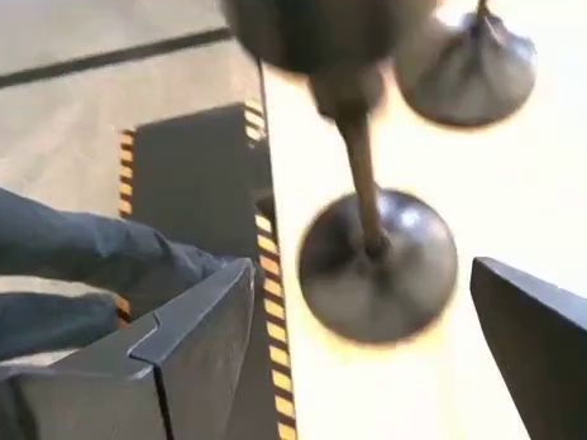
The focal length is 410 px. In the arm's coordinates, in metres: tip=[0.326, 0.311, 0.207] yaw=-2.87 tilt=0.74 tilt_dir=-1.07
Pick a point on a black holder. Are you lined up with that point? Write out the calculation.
Black holder: at (376, 266)
Spot straight below the gripper: (386, 305)
Error right in the picture ≈ -0.002 m
Error up in the picture ≈ 0.014 m
Picture right, in the arm's axes = (cos(yaw), sin(yaw)) = (cos(-2.87), sin(-2.87)) = (-0.963, -0.268)
Picture up, in the arm's axes = (-sin(yaw), cos(yaw)) = (0.268, -0.963)
Move = error right × picture right + error up × picture up = -0.002 × (-0.963, -0.268) + 0.014 × (0.268, -0.963) = (0.006, -0.013) m
Goal = tip + move = (0.326, 0.311) + (0.006, -0.013) = (0.332, 0.298) m
Distance to move = √(0.006² + (-0.013)²) = 0.014 m
Lined up (within 0.02 m)? 0.014 < 0.02, so yes
